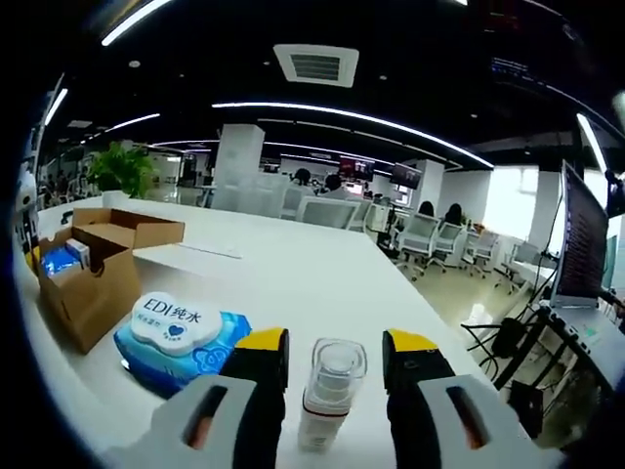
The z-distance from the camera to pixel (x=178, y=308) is 0.16 m.
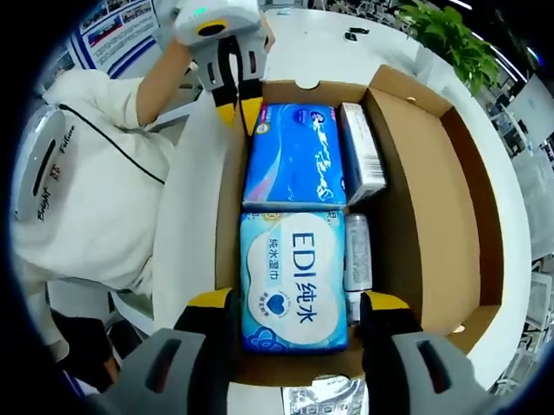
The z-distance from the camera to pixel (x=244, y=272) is 0.14 m.
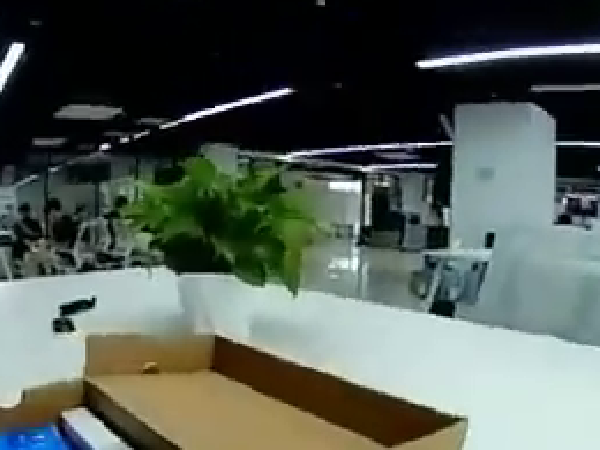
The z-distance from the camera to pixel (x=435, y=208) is 5.34 m.
